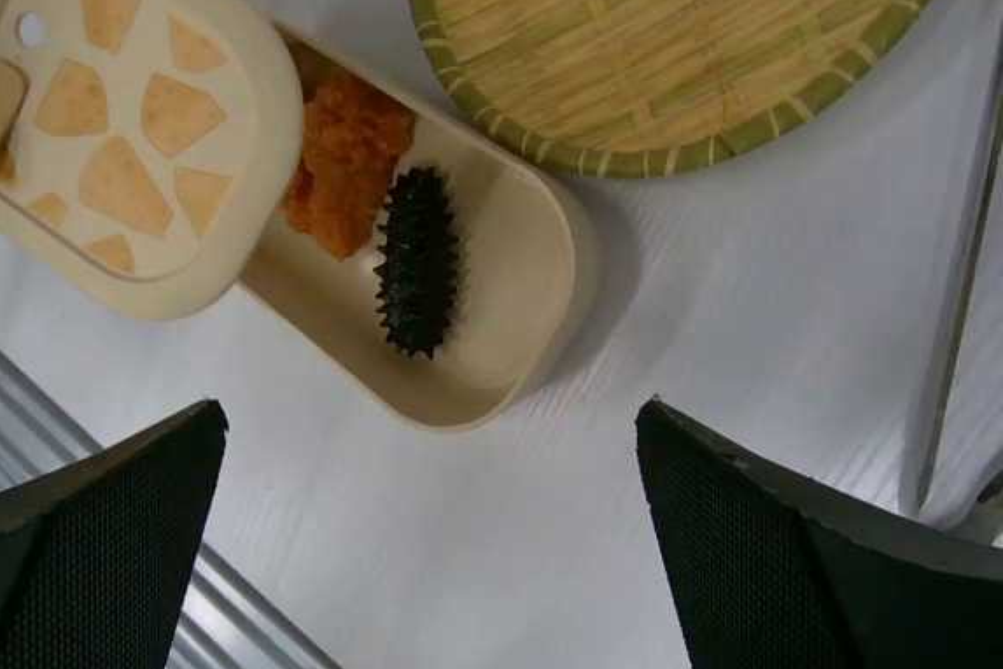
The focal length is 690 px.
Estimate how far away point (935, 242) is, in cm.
20.7
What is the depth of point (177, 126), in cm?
19.1
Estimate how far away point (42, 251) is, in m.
0.211
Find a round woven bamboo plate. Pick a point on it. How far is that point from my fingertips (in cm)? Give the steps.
Where the fingertips would meet: pixel (425, 417), depth ≈ 14.9 cm
Round woven bamboo plate: pixel (615, 37), depth ≈ 23.5 cm
Ahead = object depth - fingertip depth = 23.5 - 14.9 = 8.6 cm
Right of the fingertips ≈ 6.3 cm
Down from the fingertips ≈ -11.9 cm
Straight-line distance = √(ahead² + right² + down²) = √(8.6² + 6.3² + (-11.9)²) = 16.0 cm
